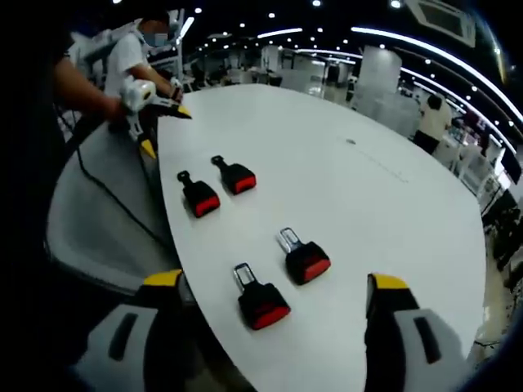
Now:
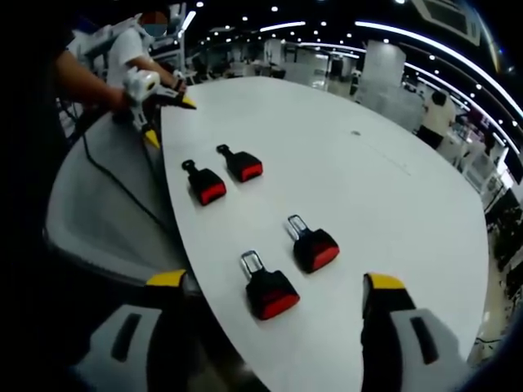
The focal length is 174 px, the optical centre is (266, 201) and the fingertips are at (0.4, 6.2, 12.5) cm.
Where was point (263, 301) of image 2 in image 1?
[256, 312]
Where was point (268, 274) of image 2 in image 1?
[260, 286]
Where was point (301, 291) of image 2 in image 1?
[293, 302]
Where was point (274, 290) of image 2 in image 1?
[266, 301]
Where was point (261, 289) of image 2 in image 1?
[253, 301]
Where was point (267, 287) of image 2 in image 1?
[259, 299]
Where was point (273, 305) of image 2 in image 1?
[265, 315]
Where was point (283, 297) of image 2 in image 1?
[274, 309]
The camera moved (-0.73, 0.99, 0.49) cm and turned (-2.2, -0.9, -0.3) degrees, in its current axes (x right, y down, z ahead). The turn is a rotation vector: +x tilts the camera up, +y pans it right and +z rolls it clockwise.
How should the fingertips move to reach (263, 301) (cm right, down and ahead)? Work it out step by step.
In image 1: (256, 312)
Lens distortion: too large to triangulate
Depth by eye ≈ 16.4 cm
Right of the camera ≈ -0.3 cm
Down from the camera ≈ 10.7 cm
Offset = (right, down, depth) - fingertips = (-0.3, 10.7, 16.4) - (0.4, 6.2, 12.5) = (-0.7, 4.5, 3.9) cm
Between the fingers? no
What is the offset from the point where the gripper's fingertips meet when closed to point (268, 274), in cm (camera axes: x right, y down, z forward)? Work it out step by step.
In image 1: (260, 286)
Lens distortion: small
With the camera's turn undone = (260, 286) rotated by (2.2, 0.9, 0.3) degrees = (262, 278)
Disparity in x = 262 - 268 = -6 px, too small to triangulate
Depth by eye ≈ 19.1 cm
Right of the camera ≈ 0.2 cm
Down from the camera ≈ 8.7 cm
Offset = (right, down, depth) - fingertips = (0.2, 8.7, 19.1) - (0.4, 6.2, 12.5) = (-0.2, 2.5, 6.6) cm
Between the fingers? no
